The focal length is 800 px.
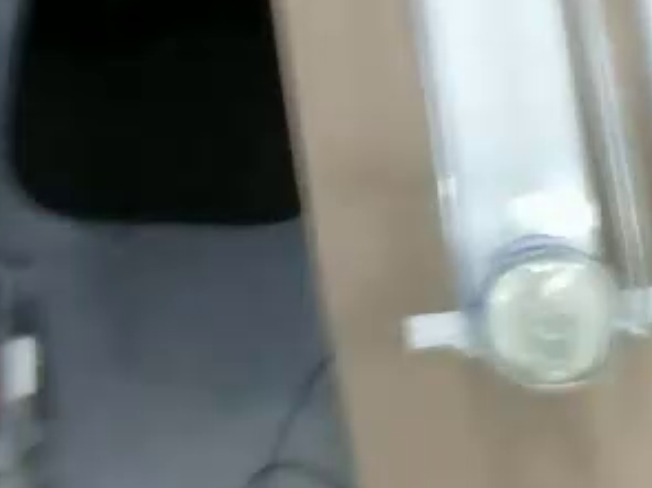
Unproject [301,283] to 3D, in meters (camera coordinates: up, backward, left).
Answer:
(-0.068, -1.383, 0.043)

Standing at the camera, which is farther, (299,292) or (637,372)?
(299,292)

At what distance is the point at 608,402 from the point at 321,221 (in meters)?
0.183

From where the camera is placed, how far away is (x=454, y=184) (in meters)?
0.411

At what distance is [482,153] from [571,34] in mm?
80

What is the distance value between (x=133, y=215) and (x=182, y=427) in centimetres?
58.0

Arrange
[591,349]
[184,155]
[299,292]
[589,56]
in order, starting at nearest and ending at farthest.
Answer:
[591,349] < [589,56] < [184,155] < [299,292]

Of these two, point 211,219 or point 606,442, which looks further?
point 211,219

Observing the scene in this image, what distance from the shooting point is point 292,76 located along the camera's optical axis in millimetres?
432

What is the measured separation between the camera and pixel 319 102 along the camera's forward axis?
1.405 ft

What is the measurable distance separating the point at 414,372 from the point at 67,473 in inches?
50.58

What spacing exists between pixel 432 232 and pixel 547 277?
0.154 metres

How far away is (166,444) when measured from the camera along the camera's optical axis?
57.15 inches

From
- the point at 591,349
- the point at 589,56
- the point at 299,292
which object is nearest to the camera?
the point at 591,349

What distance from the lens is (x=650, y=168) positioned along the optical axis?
1.273 ft

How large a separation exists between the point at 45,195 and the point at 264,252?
47.3 cm

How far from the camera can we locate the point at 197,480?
1.440 m

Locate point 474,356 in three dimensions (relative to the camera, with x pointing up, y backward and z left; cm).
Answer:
(-6.0, -41.6, -7.8)

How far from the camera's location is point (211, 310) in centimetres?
142.1

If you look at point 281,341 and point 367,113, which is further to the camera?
point 281,341

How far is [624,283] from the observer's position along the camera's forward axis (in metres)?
0.393

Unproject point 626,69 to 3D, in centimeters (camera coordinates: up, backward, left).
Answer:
(9.3, -39.0, -15.4)

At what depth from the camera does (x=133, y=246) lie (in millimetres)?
1453
